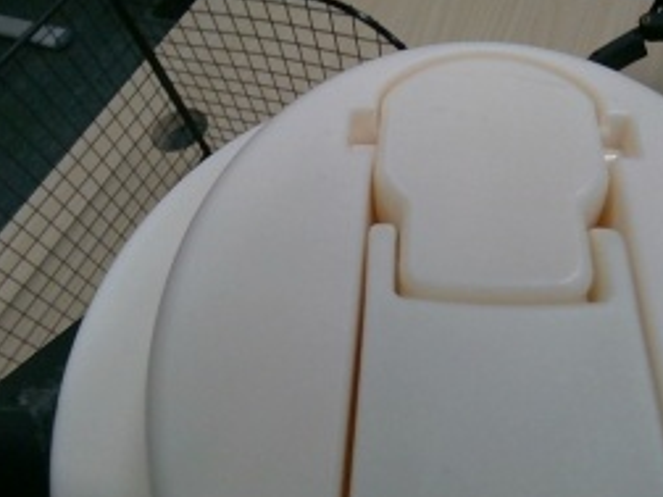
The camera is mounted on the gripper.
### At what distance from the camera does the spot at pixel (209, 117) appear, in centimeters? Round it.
I'd say 51 cm.

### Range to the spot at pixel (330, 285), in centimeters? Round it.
I'd estimate 6 cm.

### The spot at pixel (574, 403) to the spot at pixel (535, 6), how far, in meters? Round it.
Around 0.52 m, point to point.

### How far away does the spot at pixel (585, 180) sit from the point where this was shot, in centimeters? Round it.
Depth: 7 cm.

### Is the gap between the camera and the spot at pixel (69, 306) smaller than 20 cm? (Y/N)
N

